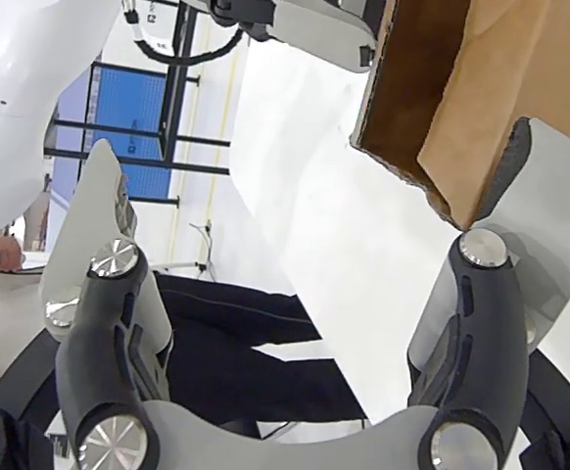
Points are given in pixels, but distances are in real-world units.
Tell me how far it is between point (x=540, y=70) and point (x=515, y=9).

Roughly 21 millimeters.

Which one is more distant from the lens: point (x=63, y=347) or point (x=540, y=70)?

Point (x=540, y=70).

I want the one farther from the camera, point (x=515, y=9) or point (x=145, y=286).

Point (x=515, y=9).

Point (x=537, y=223) and point (x=505, y=113): which is further from the camera?

Point (x=505, y=113).

